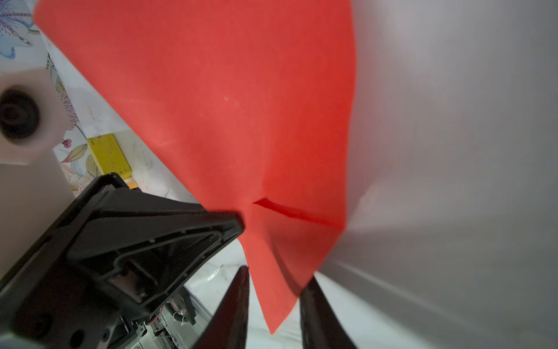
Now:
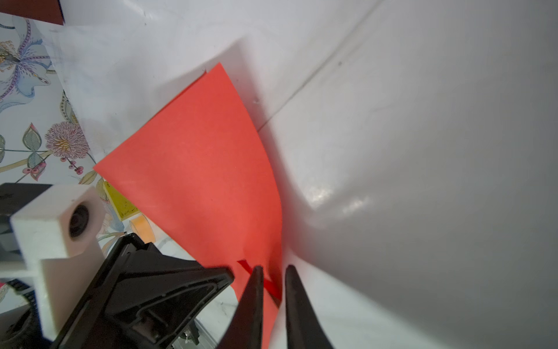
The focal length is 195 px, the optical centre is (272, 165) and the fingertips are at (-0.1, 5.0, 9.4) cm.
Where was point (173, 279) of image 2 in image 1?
[165, 222]
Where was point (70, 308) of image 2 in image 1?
[19, 252]
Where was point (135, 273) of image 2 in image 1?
[114, 212]
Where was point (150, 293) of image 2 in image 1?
[133, 237]
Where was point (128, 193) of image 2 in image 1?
[94, 71]
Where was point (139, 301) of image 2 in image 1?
[118, 246]
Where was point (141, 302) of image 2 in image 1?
[119, 246]
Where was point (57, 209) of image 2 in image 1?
out of view
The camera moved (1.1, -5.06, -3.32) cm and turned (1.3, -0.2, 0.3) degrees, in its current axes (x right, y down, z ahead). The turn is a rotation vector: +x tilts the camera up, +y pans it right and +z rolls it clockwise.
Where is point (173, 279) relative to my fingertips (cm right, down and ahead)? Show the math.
Match in image 1: (165, 222)
Lens distortion: small, but non-square pixels can throw off triangulation
Estimated depth: about 14.3 cm
Right of the camera: about -7.2 cm
Down from the camera: about 7.9 cm
Offset = (right, down, depth) - fingertips = (-7.2, 7.9, 14.3) - (-0.1, 5.0, 9.4) = (-7.1, 2.9, 4.9) cm
Between the fingers? no
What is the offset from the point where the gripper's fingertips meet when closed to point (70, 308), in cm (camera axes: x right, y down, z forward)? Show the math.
Match in image 1: (19, 252)
Lens distortion: small, but non-square pixels can throw off triangulation
Estimated depth: about 12.6 cm
Right of the camera: about -13.1 cm
Down from the camera: about 8.7 cm
Offset = (right, down, depth) - fingertips = (-13.1, 8.7, 12.6) - (-0.1, 5.0, 9.4) = (-13.0, 3.7, 3.2) cm
Between the fingers? no
